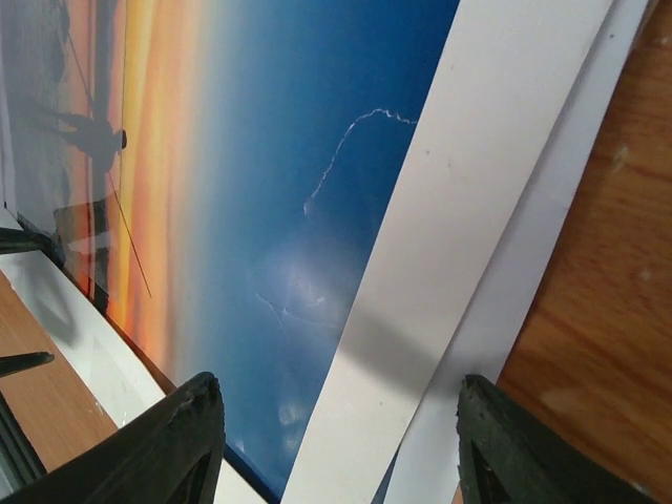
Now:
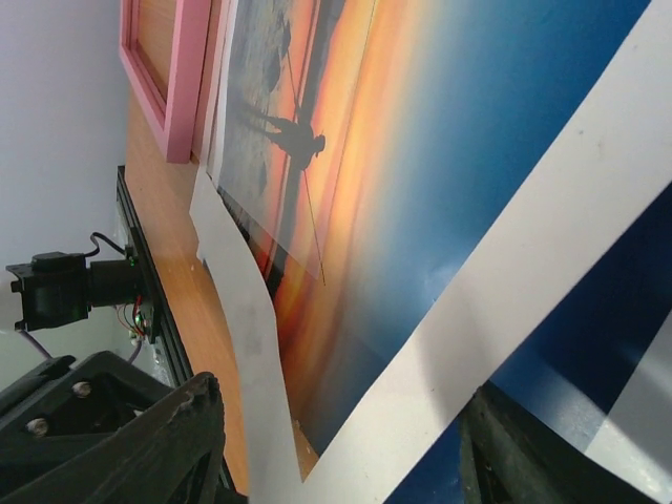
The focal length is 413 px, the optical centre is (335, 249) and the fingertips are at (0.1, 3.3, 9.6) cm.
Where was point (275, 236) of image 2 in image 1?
[91, 253]
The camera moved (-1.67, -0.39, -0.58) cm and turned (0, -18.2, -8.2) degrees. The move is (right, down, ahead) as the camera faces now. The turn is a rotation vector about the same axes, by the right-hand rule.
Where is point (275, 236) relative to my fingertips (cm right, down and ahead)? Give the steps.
Match in image 1: (91, 253)
Lens distortion: small, but the shift is too small to rely on once the turn is undone
Estimated depth ~ 22.8 cm
Right of the camera = (x - centre x) * depth / focal length = (275 - 335) * 22.8 / 413 = -3.3 cm
Down from the camera = (y - centre y) * depth / focal length = (236 - 249) * 22.8 / 413 = -0.7 cm
From the fingertips = (right, down, depth) - fingertips = (-3.3, -0.7, 22.8) - (0.1, 3.3, 9.6) = (-3.4, -4.0, 13.2) cm
Would closing now pinch that exact spot? no
